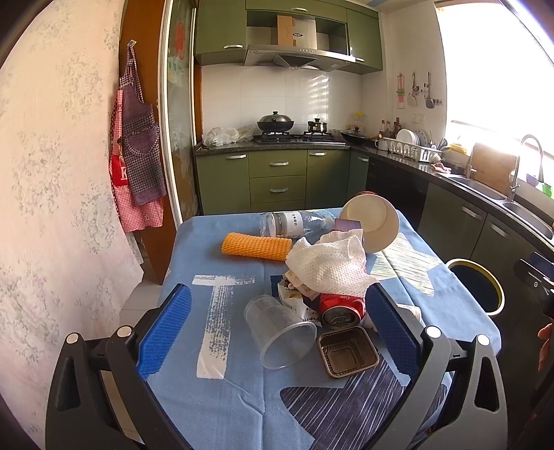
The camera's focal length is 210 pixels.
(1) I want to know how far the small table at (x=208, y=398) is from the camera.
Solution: About 180 millimetres.
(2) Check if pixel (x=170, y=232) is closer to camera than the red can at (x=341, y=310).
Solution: No.
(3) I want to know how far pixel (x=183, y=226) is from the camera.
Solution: About 528 millimetres.
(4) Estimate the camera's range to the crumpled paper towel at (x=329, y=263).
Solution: About 276 millimetres.
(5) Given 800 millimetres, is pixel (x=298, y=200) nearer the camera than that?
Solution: No.
